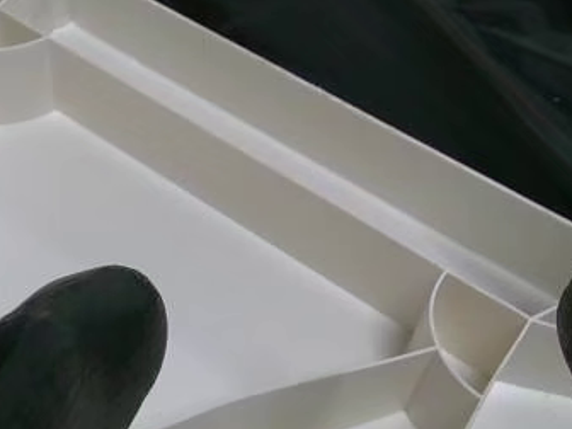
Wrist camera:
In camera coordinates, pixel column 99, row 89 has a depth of 27.6 cm.
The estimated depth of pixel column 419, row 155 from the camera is 25.6 cm.
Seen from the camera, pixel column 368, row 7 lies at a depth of 37.1 cm.
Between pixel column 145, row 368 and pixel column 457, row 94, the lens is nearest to pixel column 145, row 368.
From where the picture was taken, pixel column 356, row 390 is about 19.5 cm away.
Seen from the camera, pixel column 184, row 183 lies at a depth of 27.2 cm.
